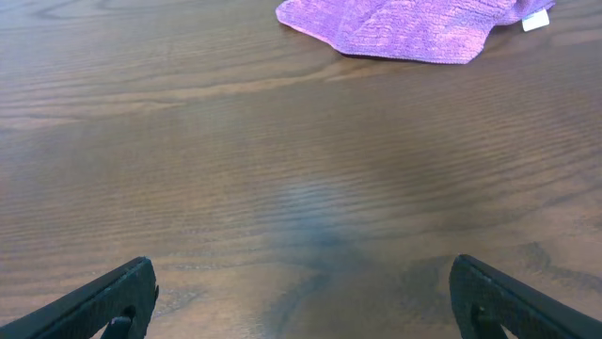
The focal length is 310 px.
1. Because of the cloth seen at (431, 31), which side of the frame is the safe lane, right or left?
left
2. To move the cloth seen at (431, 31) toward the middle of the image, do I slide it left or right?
left
